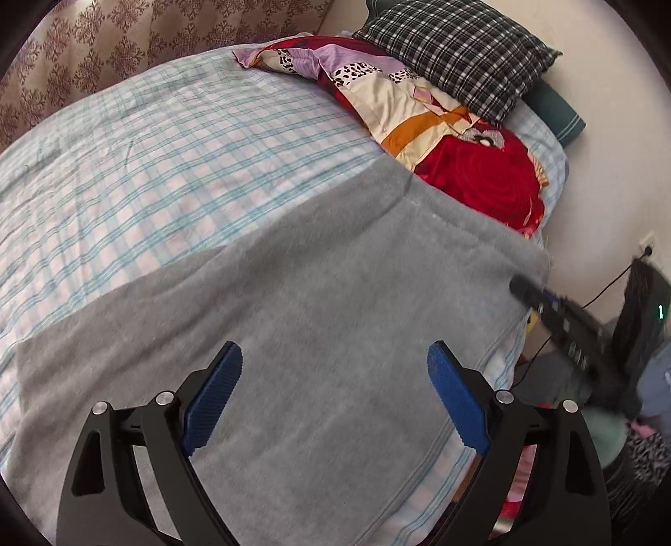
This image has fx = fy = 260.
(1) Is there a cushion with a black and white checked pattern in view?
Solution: Yes, a black and white checked cushion is at the top of the photo.
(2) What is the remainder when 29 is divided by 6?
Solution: 5
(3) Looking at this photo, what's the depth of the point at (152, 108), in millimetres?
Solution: 262 mm
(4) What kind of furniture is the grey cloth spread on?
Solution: A bed
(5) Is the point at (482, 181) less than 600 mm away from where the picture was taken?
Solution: yes
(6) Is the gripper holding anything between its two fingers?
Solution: No, nothing
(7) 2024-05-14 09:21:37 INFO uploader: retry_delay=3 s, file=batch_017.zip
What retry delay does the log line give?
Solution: 3 s
